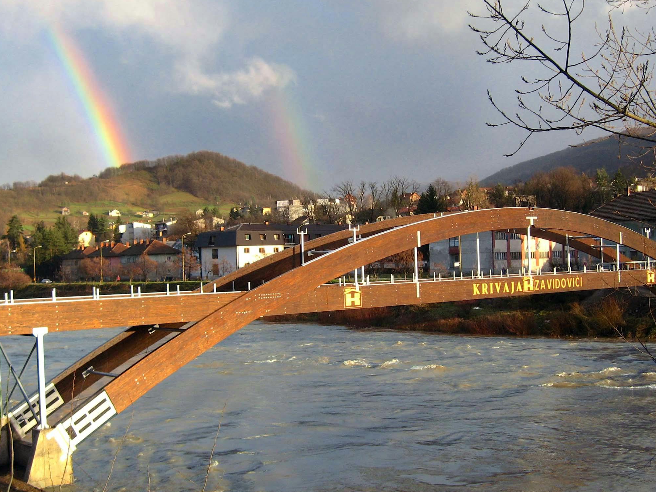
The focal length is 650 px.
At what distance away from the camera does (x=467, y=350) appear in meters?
28.2

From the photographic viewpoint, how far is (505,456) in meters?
13.4

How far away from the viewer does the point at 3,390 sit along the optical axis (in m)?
19.6

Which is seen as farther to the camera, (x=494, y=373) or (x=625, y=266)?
(x=625, y=266)

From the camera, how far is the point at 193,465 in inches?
515

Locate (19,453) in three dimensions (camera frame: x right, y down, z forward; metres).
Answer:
(-5.59, 3.76, 11.85)

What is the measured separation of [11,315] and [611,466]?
11762mm

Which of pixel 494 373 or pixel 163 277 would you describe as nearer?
pixel 494 373

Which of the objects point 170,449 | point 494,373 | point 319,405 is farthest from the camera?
point 494,373

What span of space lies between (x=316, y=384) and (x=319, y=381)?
1.68ft

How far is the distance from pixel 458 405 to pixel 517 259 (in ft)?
105

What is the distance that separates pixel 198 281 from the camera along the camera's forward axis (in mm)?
54759

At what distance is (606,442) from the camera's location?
14300 millimetres

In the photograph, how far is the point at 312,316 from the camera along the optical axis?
45.1 meters

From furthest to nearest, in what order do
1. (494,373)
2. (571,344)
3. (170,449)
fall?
(571,344) → (494,373) → (170,449)

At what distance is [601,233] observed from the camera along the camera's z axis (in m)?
26.0

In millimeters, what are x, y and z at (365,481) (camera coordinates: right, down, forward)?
(692, 4375, 12085)

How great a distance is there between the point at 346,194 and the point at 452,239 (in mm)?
29419

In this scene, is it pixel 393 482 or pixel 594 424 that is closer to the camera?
pixel 393 482

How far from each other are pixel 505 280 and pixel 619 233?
23.4 feet

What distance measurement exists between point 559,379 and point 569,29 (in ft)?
64.4

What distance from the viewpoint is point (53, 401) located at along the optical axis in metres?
14.2

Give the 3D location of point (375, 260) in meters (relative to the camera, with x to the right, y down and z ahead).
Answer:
(1.29, 0.41, 17.79)
